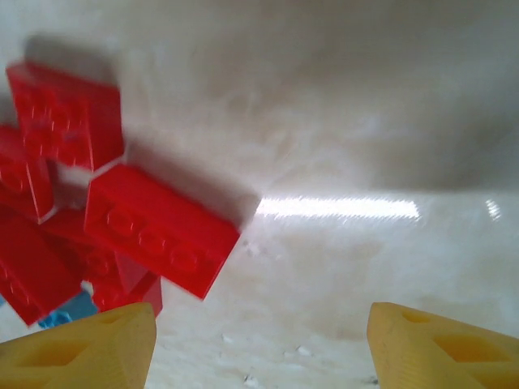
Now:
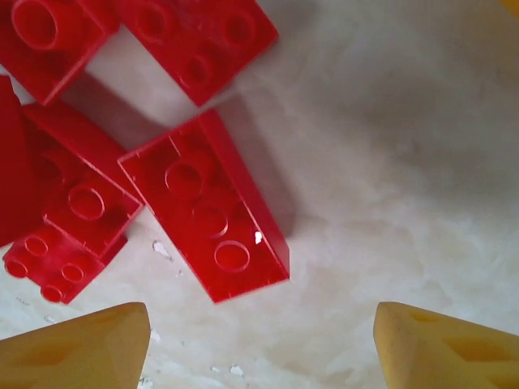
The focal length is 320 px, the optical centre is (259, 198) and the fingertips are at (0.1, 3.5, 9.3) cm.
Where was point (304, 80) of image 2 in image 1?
[155, 103]
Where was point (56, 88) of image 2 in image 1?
[36, 207]
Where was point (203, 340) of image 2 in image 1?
[259, 332]
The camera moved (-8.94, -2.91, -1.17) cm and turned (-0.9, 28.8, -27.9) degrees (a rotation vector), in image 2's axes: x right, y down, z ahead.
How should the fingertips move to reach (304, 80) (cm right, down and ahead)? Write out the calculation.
Same point in image 1: (155, 103)
Lens distortion: small
Corrected for the turn = (155, 103) rotated by (0.9, -28.8, 27.9) degrees = (17, -30)
Parallax in x = 17 - 304 = -287 px
Pixels from centre = 17 - 259 = -242 px
Depth = (focal length · move right - pixels from centre · move ahead) / parallax = (320 · (-8.94) - (-242) · (-1.17)) / (-287) = (-2860.8 - 283.14) / (-287) = -3143.94 / (-287) = 11.0 cm
Right of the camera = (x - centre x) · depth / focal length = (304 - 259) · 11.0 / 320 = 1.5 cm
Down from the camera = (y - centre y) · depth / focal length = (80 - 198) · 11.0 / 320 = -4.1 cm
Offset = (right, down, depth) - fingertips = (1.5, -4.1, 11.0) - (0.1, 3.5, 9.3) = (1.4, -7.6, 1.7) cm
Between the fingers? no
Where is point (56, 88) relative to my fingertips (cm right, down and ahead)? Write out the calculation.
Same point in image 1: (36, 207)
Lens distortion: small
Corrected for the turn = (36, 207) rotated by (0.9, -28.8, 27.9) degrees = (-325, -44)
Parallax in x = -325 - 56 = -381 px
Pixels from centre = -325 - 259 = -584 px
Depth = (focal length · move right - pixels from centre · move ahead) / parallax = (320 · (-8.94) - (-584) · (-1.17)) / (-381) = (-2860.8 - 683.28) / (-381) = -3544.08 / (-381) = 9.3 cm
Right of the camera = (x - centre x) · depth / focal length = (56 - 259) · 9.3 / 320 = -5.9 cm
Down from the camera = (y - centre y) · depth / focal length = (88 - 198) · 9.3 / 320 = -3.2 cm
Offset = (right, down, depth) - fingertips = (-5.9, -3.2, 9.3) - (0.1, 3.5, 9.3) = (-6.0, -6.7, 0.0) cm
Between the fingers? no
